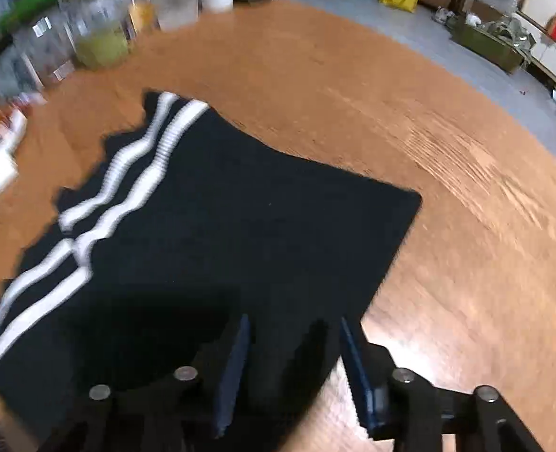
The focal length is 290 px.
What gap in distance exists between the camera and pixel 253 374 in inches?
5.84

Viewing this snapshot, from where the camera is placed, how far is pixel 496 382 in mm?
138

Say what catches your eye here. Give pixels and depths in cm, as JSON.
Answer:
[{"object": "table", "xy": [499, 267], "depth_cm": 17.8}, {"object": "green-filled container", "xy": [102, 44], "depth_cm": 30.5}]

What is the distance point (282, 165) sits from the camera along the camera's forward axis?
8.43 inches

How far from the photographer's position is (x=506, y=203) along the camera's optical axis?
20.7 cm

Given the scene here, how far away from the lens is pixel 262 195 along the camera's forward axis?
0.653 feet

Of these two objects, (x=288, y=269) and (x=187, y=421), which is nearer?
(x=187, y=421)

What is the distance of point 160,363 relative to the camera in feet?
0.48

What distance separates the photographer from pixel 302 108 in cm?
25.1

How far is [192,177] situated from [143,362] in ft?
0.43

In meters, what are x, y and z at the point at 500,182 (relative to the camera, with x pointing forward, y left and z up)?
(0.217, -0.212, 0.044)

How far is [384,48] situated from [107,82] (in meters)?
0.36

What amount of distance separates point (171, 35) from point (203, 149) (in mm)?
273

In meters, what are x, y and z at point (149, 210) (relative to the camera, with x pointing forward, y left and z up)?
(0.196, 0.093, 0.012)

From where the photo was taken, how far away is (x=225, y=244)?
18.2cm

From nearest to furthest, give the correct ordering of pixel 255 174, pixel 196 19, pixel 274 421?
pixel 274 421 < pixel 255 174 < pixel 196 19

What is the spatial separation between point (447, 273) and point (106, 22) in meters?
0.50

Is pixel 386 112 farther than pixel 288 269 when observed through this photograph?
Yes
